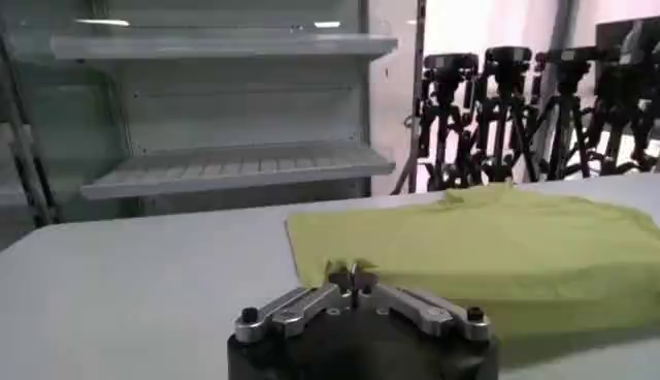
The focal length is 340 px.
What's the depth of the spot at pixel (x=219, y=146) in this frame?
around 4.3 ft
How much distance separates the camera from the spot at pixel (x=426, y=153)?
around 4.4 ft
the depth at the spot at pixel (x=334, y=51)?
around 3.1 ft
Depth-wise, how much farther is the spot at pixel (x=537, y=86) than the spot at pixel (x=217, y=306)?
around 3.7 ft
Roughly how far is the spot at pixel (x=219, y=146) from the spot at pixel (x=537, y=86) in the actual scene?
around 4.4 ft
